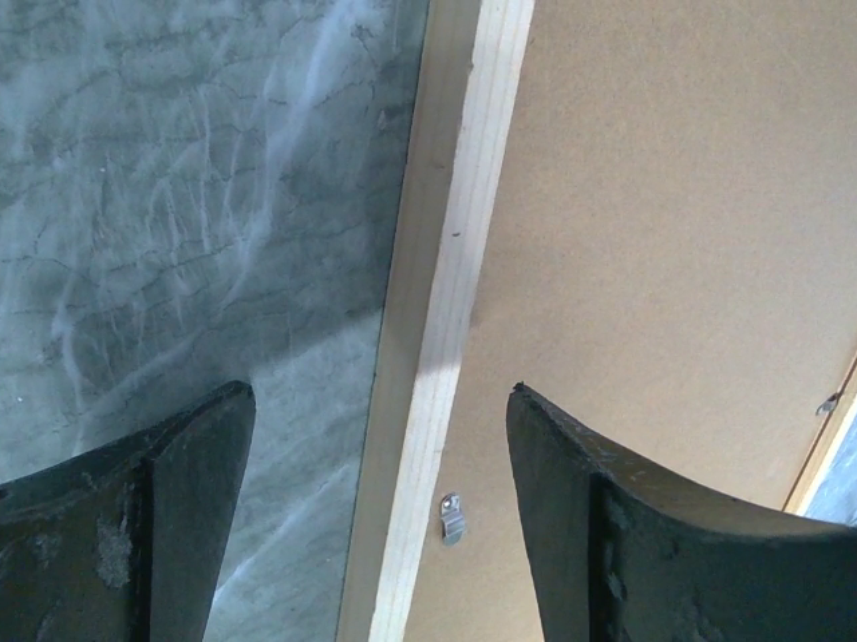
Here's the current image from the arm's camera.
Tell me the sideways distance I'd have to cover to line up with the small metal clip @ [449, 504].
Answer: It comes to 2.4 cm right.
Am I, at my fingertips, closer than 10 cm to the brown backing board @ [737, 130]? (Y/N)
Answer: N
The small metal clip @ [449, 504] — depth?
Answer: I'd say 20.4 cm.
